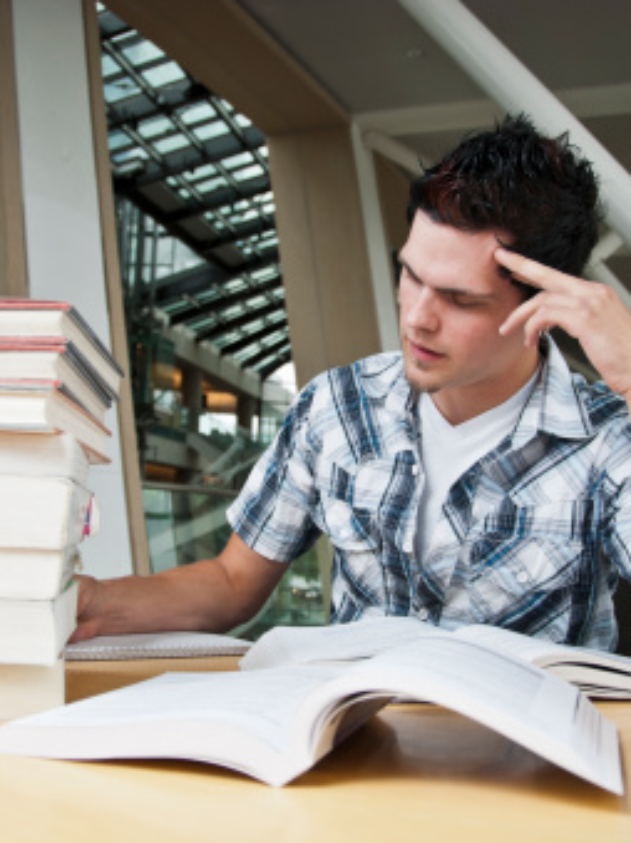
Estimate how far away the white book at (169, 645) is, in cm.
115.3
